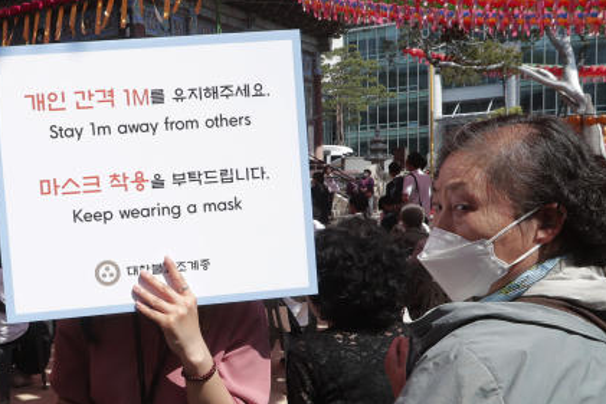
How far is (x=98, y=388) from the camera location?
1.55 metres

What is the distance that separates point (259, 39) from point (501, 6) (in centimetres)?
790

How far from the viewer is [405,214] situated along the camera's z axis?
252 inches

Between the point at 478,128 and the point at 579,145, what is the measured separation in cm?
19

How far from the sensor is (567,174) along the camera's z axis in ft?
4.71

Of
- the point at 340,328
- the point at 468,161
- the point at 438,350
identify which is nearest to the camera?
the point at 438,350

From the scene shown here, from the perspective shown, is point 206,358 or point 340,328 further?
point 340,328

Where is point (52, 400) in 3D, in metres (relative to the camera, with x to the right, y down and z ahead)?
(-1.87, 1.49, 4.96)

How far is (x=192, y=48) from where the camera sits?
4.66ft

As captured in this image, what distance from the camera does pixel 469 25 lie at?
32.8ft

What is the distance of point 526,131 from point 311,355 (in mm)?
1049

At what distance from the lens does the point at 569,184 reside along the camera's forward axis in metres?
1.43

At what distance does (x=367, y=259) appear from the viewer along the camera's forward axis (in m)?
2.35

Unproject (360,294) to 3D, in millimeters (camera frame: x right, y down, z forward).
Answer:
(167, 293, 2328)

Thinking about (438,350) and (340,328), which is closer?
(438,350)

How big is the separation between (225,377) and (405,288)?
1020 millimetres

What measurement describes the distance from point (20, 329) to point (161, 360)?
3.98m

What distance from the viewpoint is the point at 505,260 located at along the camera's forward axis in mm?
1464

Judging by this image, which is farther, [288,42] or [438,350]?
[288,42]

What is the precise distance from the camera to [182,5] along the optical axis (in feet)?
46.1

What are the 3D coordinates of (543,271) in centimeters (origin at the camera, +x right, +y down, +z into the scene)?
(43, 13, 143)

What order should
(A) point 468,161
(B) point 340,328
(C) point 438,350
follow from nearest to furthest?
(C) point 438,350 < (A) point 468,161 < (B) point 340,328

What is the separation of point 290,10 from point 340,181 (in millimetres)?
5187
